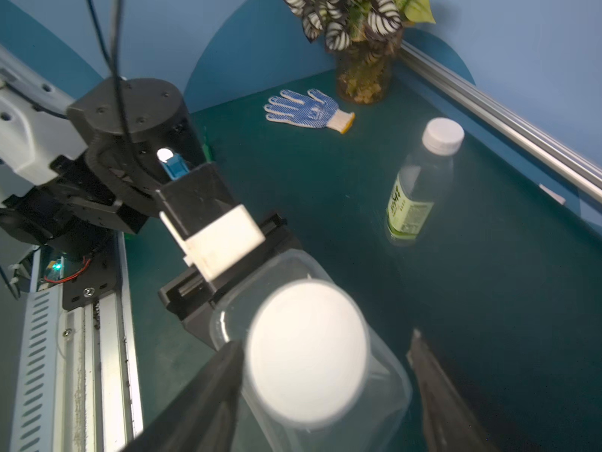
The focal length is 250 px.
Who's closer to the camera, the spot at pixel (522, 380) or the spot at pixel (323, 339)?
the spot at pixel (323, 339)
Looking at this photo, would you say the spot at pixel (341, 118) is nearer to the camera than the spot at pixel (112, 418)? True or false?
false
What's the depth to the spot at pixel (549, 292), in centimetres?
35.8cm
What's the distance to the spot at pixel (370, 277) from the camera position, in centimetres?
39.5cm
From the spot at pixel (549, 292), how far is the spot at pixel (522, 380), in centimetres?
14.2cm
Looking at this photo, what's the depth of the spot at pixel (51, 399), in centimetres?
35.0cm
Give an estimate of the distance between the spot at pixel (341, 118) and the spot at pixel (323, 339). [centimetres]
58.8cm
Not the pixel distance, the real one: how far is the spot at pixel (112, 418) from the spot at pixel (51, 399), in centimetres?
8.3cm
